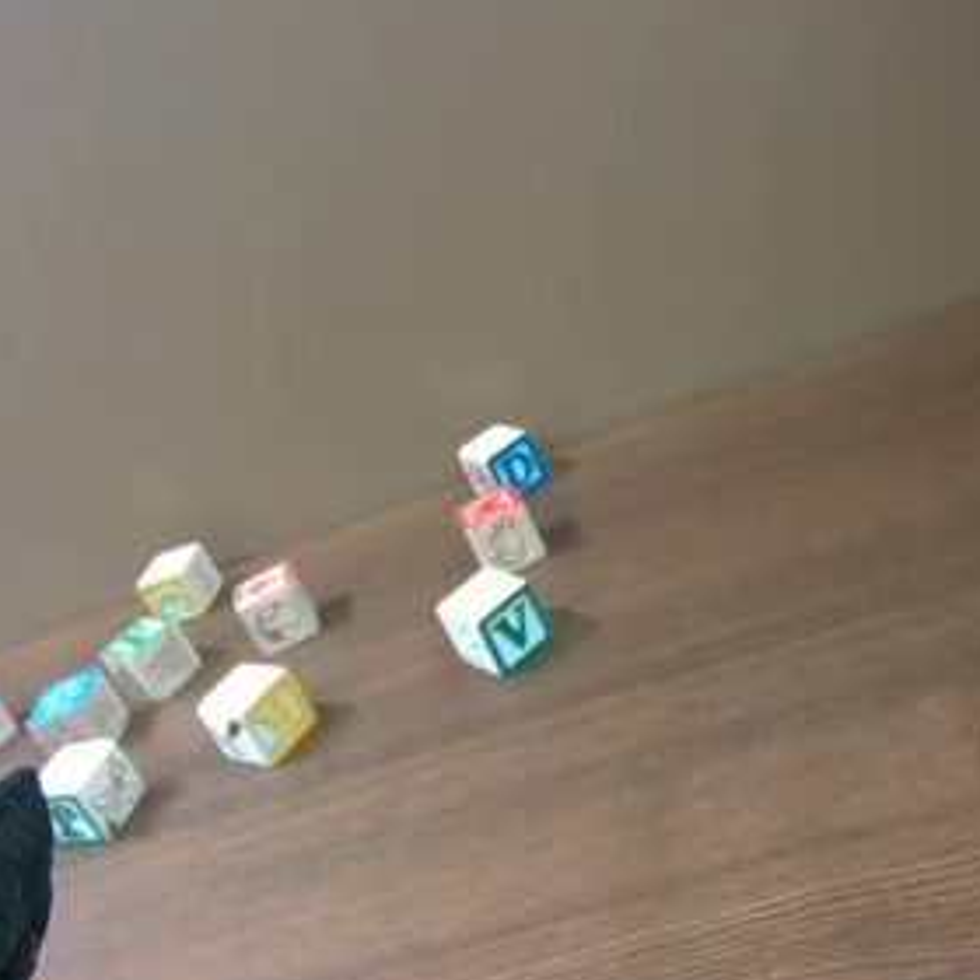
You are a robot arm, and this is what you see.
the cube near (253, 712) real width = 4 cm
